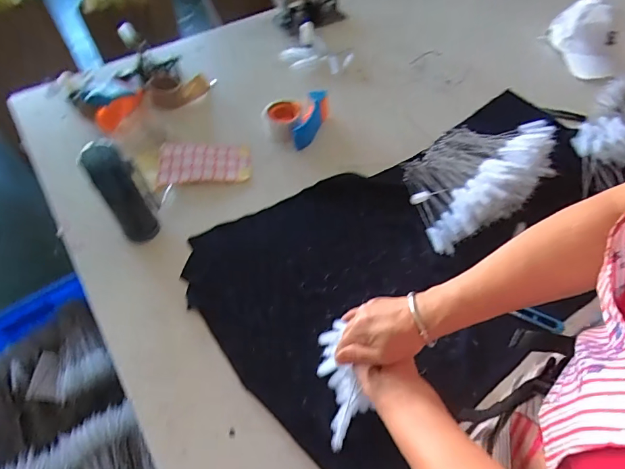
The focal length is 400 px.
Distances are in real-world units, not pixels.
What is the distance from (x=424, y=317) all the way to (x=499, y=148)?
509 millimetres

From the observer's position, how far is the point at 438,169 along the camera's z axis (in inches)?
32.42

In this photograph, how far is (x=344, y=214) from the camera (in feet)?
2.591

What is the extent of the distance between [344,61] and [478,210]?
24.36 inches

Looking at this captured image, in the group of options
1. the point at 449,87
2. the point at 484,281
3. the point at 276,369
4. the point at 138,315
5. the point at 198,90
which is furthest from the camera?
the point at 198,90

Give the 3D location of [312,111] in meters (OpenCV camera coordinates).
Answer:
(0.000, -0.293, 0.953)

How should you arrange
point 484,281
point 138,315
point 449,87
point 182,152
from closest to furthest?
1. point 484,281
2. point 138,315
3. point 182,152
4. point 449,87

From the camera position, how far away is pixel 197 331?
66.4 centimetres

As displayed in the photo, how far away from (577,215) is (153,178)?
0.823 meters

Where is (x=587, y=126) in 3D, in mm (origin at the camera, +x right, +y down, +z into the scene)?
(626, -245, 915)

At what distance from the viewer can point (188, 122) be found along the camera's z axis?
1077mm

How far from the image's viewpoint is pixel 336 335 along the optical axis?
1.954 feet

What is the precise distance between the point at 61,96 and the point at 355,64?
2.594 ft

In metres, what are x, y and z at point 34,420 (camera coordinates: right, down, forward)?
(-0.594, 0.398, 0.859)

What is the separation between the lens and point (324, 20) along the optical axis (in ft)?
4.336

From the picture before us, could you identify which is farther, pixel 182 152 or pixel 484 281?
pixel 182 152

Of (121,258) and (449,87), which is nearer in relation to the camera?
(121,258)

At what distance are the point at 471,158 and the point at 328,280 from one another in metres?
0.382

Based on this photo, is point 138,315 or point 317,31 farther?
point 317,31

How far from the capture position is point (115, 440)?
2.523ft

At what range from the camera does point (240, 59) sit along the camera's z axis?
126.4cm

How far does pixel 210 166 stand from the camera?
912 millimetres

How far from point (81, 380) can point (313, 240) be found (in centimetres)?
58.2
